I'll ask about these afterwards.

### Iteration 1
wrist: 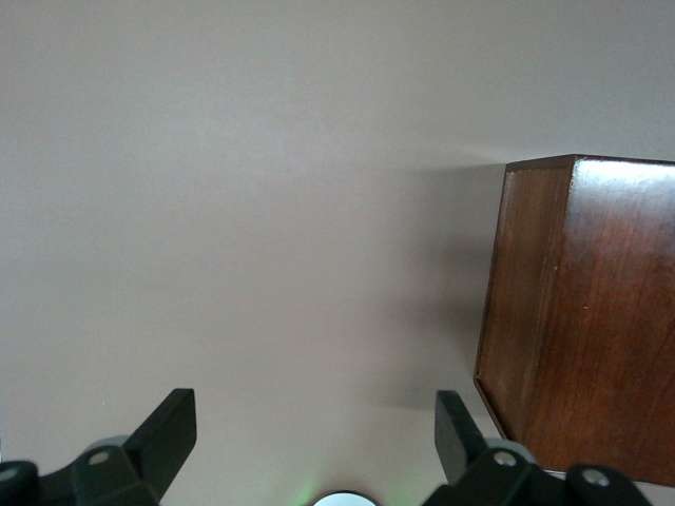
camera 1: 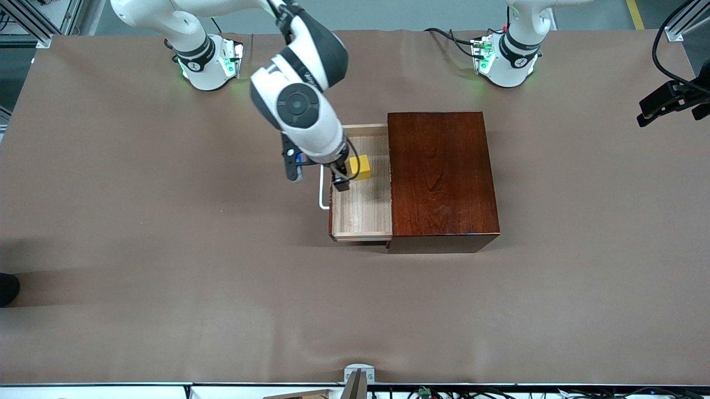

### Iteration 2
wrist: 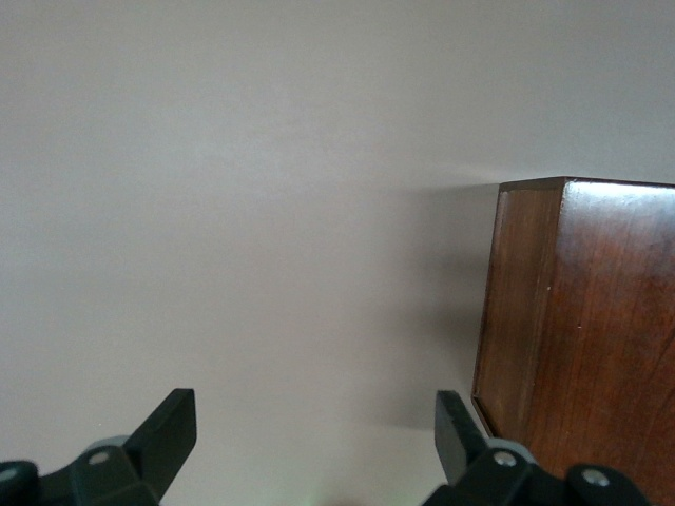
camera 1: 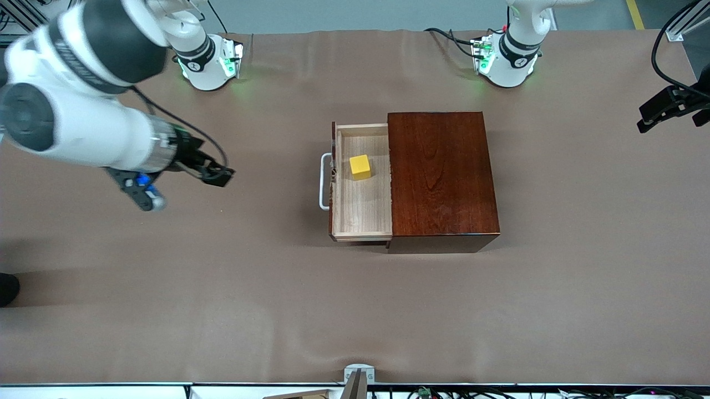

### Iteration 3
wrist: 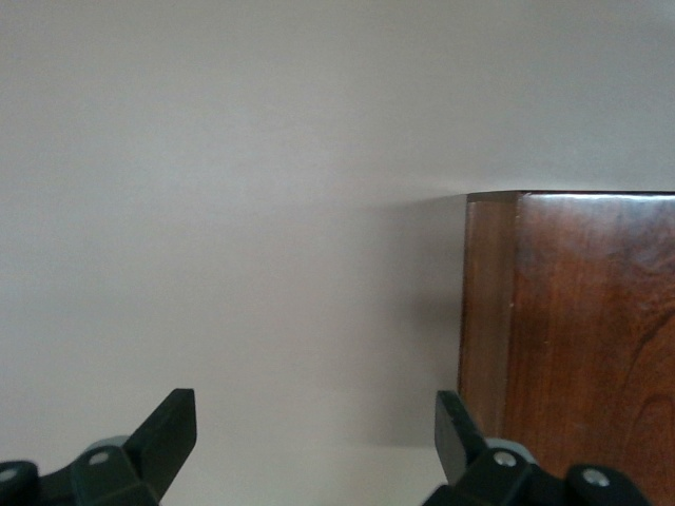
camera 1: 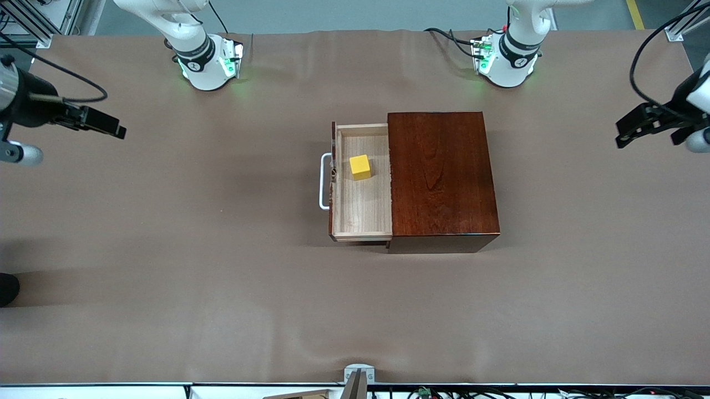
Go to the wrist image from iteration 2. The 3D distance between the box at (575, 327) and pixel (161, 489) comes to 417 millimetres.
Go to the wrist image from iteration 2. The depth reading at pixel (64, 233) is 674 millimetres.
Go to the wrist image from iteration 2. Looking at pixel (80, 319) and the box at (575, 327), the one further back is pixel (80, 319).
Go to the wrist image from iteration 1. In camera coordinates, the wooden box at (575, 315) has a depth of 418 millimetres.
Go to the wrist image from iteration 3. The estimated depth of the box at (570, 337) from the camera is 408 millimetres.
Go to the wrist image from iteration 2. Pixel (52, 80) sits 640 millimetres from the camera.
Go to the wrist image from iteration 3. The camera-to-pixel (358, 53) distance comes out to 590 millimetres.
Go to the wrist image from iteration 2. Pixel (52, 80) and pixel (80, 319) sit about 390 millimetres from each other.
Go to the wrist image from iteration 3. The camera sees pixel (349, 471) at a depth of 677 millimetres.
